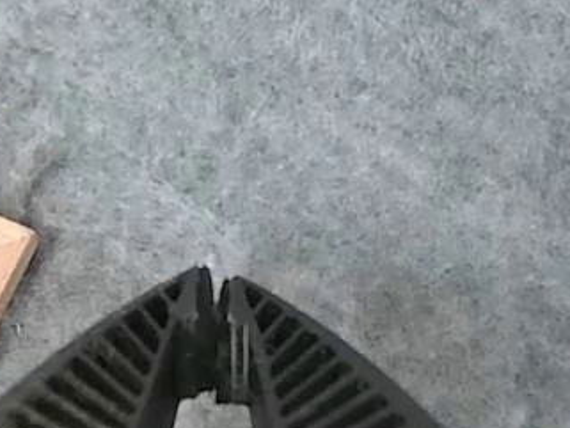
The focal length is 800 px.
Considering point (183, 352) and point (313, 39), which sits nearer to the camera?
point (183, 352)

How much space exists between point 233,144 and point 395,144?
1.65 inches

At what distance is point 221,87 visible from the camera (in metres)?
0.202

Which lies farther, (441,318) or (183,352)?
(441,318)

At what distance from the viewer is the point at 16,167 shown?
18.8cm

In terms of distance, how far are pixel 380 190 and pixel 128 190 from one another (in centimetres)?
6.2

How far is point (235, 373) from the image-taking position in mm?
118

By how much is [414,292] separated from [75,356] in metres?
0.105

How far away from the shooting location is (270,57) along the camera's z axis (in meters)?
0.207

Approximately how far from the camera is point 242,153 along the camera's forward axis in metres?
0.198

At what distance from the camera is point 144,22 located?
0.204 meters

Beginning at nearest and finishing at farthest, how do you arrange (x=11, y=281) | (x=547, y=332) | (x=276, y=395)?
(x=276, y=395)
(x=11, y=281)
(x=547, y=332)

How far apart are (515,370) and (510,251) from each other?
0.096ft

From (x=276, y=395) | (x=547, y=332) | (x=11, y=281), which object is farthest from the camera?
(x=547, y=332)

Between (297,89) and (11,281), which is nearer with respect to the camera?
(11,281)

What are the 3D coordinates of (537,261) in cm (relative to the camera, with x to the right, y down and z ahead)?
(6.3, 1.2, 20.3)

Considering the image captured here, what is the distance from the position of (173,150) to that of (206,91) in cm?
1.8

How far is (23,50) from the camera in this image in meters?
0.197

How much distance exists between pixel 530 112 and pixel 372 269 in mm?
64

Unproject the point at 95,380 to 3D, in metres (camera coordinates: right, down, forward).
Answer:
(-0.025, 0.022, 0.108)

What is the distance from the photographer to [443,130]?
0.687 feet

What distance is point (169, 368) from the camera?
0.117 metres

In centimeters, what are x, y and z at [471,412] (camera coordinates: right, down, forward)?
(4.3, 4.6, 18.9)
